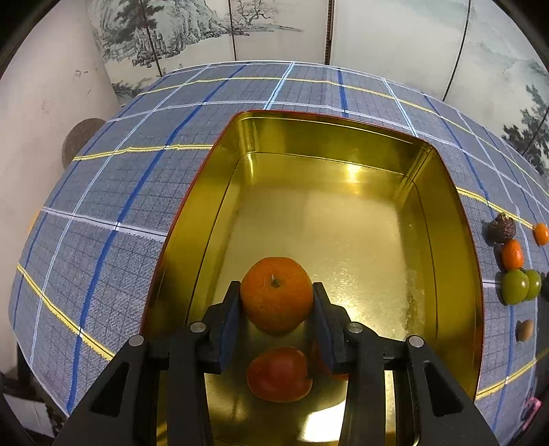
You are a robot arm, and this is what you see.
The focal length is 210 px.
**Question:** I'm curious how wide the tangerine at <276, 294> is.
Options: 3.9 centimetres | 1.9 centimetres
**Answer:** 3.9 centimetres

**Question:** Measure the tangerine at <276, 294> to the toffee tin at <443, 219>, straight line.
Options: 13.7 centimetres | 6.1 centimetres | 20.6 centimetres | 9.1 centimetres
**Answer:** 13.7 centimetres

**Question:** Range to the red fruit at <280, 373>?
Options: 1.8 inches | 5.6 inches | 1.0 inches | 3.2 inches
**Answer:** 3.2 inches

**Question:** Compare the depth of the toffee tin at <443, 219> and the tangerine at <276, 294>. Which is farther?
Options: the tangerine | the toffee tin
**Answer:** the toffee tin

